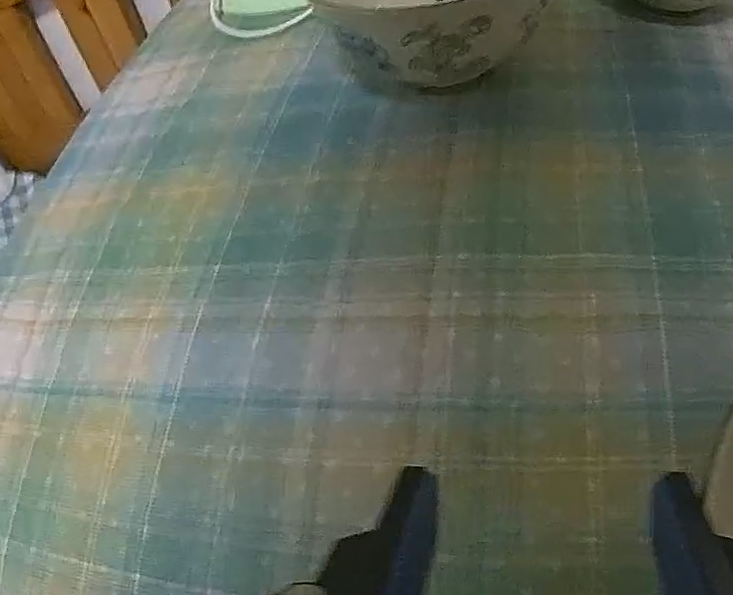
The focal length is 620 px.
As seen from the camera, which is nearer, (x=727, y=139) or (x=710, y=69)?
(x=727, y=139)

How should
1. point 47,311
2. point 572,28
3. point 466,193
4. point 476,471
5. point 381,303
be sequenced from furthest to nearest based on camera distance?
1. point 572,28
2. point 47,311
3. point 466,193
4. point 381,303
5. point 476,471

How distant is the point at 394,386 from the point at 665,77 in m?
0.204

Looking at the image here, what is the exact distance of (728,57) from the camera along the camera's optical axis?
0.266 meters

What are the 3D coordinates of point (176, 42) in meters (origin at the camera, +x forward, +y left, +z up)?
(0.401, 0.146, 0.178)

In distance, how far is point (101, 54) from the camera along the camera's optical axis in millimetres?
657

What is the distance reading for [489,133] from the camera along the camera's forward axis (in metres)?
0.264

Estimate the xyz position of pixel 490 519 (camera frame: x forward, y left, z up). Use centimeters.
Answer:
(16.8, -3.4, -6.5)

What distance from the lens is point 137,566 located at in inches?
7.41

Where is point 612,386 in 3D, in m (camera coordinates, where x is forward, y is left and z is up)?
(0.181, -0.077, -0.028)

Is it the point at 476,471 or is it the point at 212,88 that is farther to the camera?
the point at 212,88

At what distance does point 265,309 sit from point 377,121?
0.110m

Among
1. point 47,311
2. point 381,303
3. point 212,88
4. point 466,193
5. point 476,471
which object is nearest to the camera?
point 476,471

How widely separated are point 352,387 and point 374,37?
0.138 m

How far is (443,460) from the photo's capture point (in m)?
0.183

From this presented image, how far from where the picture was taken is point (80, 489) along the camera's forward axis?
0.212 metres

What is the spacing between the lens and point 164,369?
232 millimetres

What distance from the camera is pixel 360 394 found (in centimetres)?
20.4

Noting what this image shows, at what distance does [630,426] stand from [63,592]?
0.210m

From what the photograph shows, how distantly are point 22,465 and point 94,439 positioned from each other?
43mm

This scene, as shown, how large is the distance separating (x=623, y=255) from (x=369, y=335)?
96mm

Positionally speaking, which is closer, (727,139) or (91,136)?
(727,139)

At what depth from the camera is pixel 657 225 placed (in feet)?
0.698
